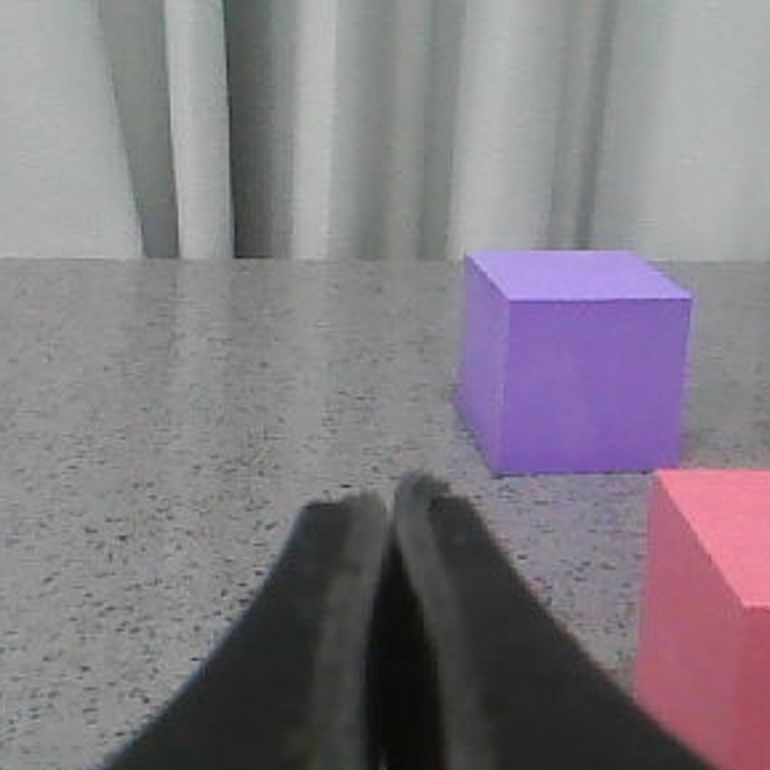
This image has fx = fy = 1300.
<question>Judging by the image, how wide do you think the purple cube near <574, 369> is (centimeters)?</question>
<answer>7.8 centimeters</answer>
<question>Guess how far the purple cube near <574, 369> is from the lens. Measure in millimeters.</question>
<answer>413 millimeters</answer>
